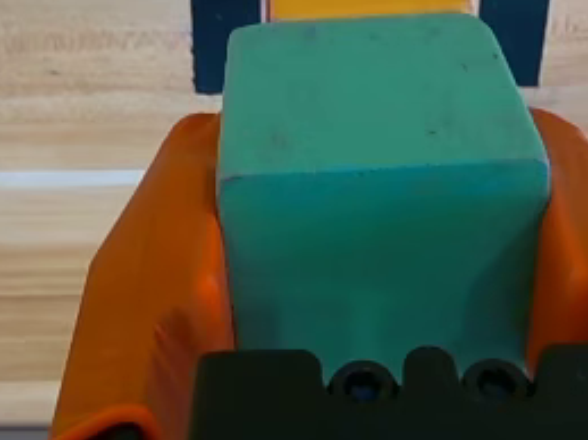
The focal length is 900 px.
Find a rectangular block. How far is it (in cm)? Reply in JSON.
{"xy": [384, 159], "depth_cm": 11.1}
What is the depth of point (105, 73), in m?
0.26
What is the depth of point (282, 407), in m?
0.08
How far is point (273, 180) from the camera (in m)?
0.11
